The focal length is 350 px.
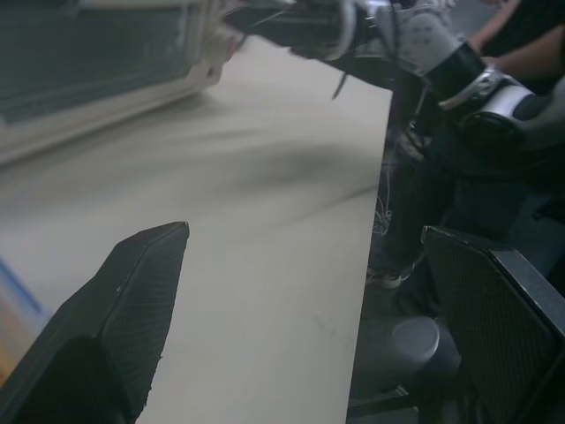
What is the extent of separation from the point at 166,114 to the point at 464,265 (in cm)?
37.3

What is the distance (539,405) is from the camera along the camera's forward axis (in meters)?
0.060

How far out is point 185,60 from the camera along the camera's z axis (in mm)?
405

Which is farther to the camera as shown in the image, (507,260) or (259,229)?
(259,229)

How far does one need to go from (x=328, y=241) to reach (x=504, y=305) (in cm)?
25.7

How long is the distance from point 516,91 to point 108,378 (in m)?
0.430

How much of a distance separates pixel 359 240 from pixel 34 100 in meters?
0.308

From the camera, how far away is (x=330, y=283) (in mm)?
289

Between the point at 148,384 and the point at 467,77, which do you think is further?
the point at 467,77

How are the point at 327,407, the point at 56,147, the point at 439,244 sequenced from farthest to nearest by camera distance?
1. the point at 56,147
2. the point at 327,407
3. the point at 439,244

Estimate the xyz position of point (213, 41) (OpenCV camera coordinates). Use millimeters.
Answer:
(-83, -205, 411)

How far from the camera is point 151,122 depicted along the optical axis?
1.213ft

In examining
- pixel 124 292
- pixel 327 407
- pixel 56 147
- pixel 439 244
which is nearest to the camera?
pixel 124 292

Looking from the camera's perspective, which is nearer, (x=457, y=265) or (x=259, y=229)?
(x=457, y=265)

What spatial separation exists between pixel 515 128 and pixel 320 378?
1.020ft

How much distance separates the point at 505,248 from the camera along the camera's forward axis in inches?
3.01

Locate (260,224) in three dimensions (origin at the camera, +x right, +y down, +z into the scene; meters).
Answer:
(-0.019, 0.010, 0.312)

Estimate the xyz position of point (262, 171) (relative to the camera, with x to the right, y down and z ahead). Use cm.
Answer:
(-2.1, -4.4, 36.8)

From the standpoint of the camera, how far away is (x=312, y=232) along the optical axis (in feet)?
1.069

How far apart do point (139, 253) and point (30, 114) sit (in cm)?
28.7

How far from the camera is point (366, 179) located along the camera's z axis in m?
0.422

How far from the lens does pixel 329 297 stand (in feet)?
0.913

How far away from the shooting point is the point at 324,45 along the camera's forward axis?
0.344m
